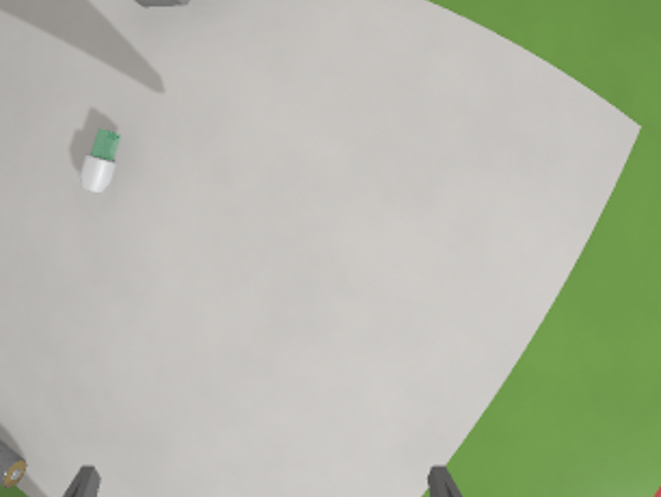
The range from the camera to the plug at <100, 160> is 21.6 centimeters.
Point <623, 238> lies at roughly 19.2 centimeters from the camera.
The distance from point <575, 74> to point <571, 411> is 16.3 centimeters.
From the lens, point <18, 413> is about 25.0 centimeters away.
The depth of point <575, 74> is 19.4 centimeters.
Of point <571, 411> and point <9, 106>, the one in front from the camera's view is point <571, 411>.
